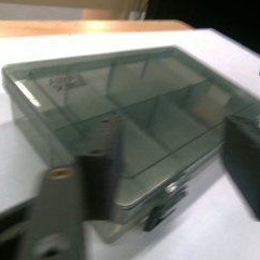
Operator: I'm trying to figure out how much farther back the box near (137,97) is than the black latch near (158,213). Any idea?
A. 10.0 cm
B. 5.5 cm
Robot: B
Operator: How far is it from the box near (137,97) over to the black latch near (158,213)?
A. 19.9 cm
B. 4.4 cm
C. 42.6 cm
D. 9.3 cm
Robot: D
Operator: How far is the spot at (8,158) to the spot at (15,33)?
A. 17.4 cm
B. 26.1 cm
C. 39.0 cm
Robot: B
Operator: Quick one: the spot at (15,33) or the spot at (8,158), which is farther out from the camera?
A. the spot at (15,33)
B. the spot at (8,158)
Robot: A
Operator: Distance from the spot at (13,115) to the spot at (127,234)?
A. 8.4 cm
B. 12.5 cm
C. 5.6 cm
Robot: B
Operator: The spot at (211,115) nearer to the lens than the spot at (127,234)?
A. No
B. Yes
Robot: A
Operator: For this image, determine the depth of the spot at (139,76).
A. 22.7 cm
B. 9.8 cm
C. 14.9 cm
Robot: A
Operator: Estimate the real-world distance between the spot at (139,76) and the spot at (258,249).
A. 8.2 cm
B. 17.3 cm
C. 36.5 cm
Robot: B
